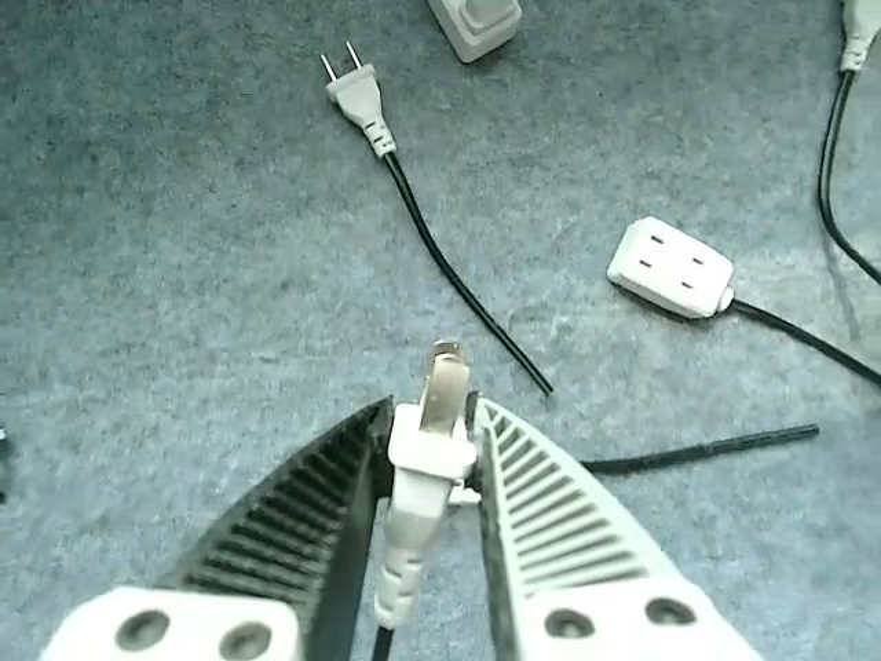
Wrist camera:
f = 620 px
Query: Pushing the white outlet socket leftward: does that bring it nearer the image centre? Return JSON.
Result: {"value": "yes"}
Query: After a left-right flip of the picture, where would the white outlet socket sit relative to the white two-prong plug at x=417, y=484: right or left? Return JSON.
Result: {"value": "left"}
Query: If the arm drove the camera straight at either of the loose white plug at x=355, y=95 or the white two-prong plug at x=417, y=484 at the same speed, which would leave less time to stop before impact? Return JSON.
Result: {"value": "the white two-prong plug"}
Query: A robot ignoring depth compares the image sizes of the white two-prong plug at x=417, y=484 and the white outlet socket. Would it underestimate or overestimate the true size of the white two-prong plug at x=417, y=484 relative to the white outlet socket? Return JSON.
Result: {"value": "overestimate"}
